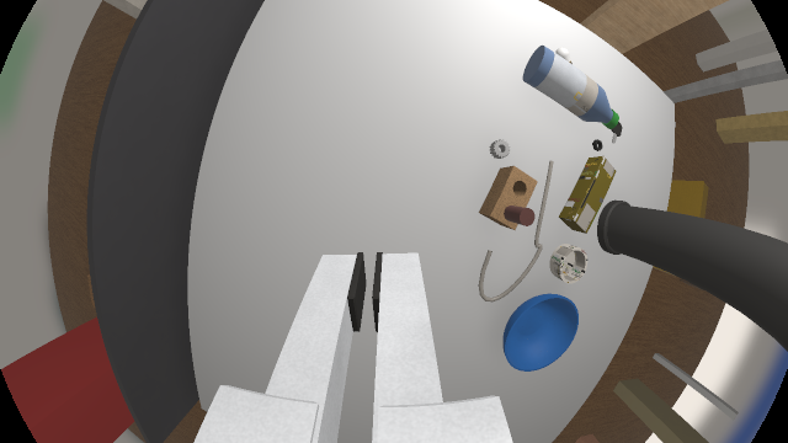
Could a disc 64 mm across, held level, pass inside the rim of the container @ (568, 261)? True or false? False
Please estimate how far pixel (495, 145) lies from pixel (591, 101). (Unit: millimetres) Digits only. 160
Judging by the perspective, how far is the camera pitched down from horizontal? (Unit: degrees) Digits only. 83
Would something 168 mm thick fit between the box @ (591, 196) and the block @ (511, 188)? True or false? False
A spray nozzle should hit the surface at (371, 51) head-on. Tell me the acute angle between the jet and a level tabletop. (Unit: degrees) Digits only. 90
